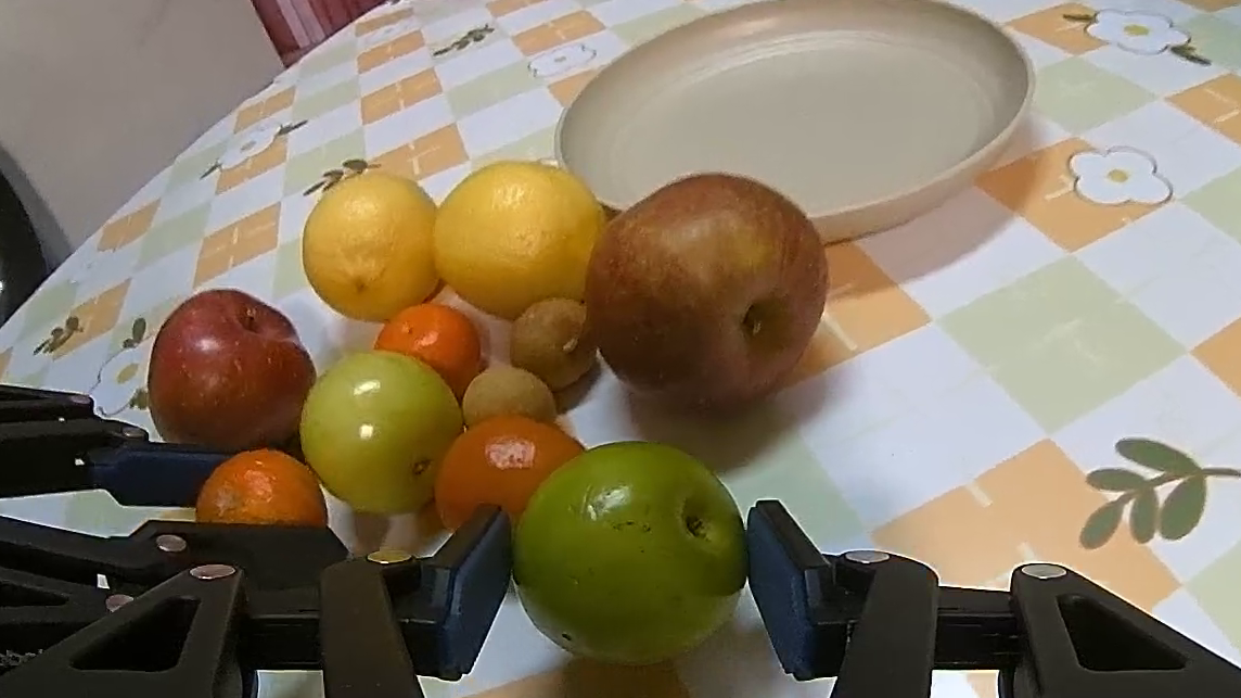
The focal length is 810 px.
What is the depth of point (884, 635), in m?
0.08
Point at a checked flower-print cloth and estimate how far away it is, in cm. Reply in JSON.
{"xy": [1211, 353], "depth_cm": 19.2}
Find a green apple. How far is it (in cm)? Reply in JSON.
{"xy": [632, 540], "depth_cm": 13.2}
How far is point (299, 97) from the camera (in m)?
0.57
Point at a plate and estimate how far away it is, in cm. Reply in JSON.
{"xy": [861, 103], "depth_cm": 33.1}
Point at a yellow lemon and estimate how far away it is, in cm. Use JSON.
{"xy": [517, 226], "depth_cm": 25.8}
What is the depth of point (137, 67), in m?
1.10
